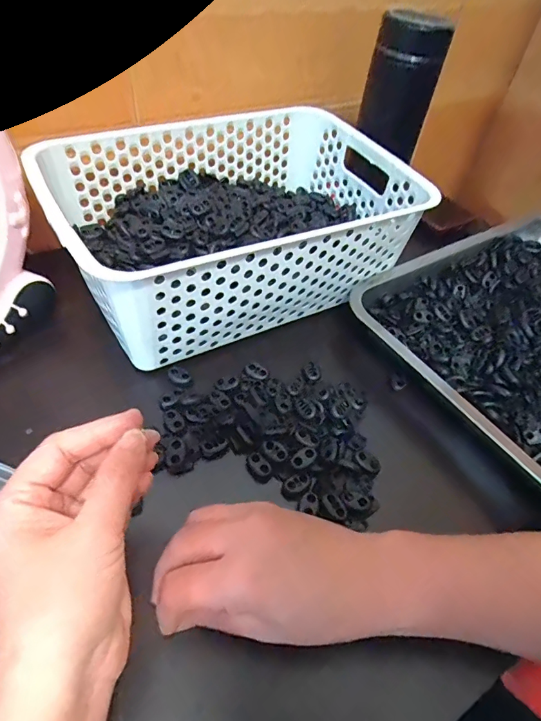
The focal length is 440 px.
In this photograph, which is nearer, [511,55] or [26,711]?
[26,711]

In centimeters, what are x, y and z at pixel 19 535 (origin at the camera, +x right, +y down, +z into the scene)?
(-10.7, 7.5, 18.9)

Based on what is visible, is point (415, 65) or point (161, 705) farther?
point (415, 65)

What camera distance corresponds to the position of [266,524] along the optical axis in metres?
0.227

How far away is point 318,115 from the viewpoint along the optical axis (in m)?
0.510

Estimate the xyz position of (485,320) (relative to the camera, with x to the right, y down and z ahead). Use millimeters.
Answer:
(210, -39, 434)

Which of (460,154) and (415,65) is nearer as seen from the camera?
(415,65)

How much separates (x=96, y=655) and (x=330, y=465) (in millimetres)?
191

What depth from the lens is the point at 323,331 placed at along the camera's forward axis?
17.29 inches

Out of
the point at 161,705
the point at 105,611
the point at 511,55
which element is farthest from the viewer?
the point at 511,55

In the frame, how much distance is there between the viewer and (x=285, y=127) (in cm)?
52.1

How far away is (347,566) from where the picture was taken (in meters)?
0.223

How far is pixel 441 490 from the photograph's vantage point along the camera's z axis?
38.9 cm

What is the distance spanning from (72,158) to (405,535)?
1.403 feet

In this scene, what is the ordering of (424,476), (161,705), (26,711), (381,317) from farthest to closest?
(381,317)
(424,476)
(161,705)
(26,711)

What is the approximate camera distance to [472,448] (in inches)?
14.29

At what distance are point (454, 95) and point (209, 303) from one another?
108.5cm

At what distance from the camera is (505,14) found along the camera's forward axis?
83.6cm

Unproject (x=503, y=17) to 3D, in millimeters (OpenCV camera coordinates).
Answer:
(441, -649, 841)

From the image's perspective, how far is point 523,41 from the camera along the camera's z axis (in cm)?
80.4

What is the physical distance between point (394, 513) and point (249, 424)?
0.619ft

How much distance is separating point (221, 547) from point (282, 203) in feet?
1.232

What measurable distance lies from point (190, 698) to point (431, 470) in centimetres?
25.0
